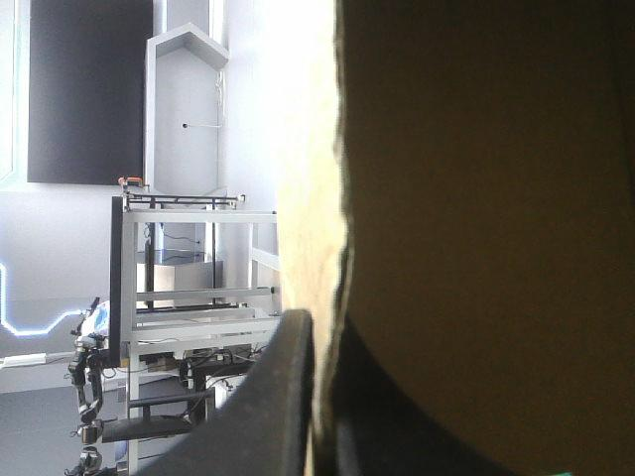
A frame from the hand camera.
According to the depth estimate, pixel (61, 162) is 387 centimetres from the camera.
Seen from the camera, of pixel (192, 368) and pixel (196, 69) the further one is pixel (196, 69).
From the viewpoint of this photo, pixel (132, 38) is 414 centimetres away.
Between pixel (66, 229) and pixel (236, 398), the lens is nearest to pixel (236, 398).
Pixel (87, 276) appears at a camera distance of 398 centimetres.
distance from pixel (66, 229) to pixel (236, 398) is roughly 430 centimetres
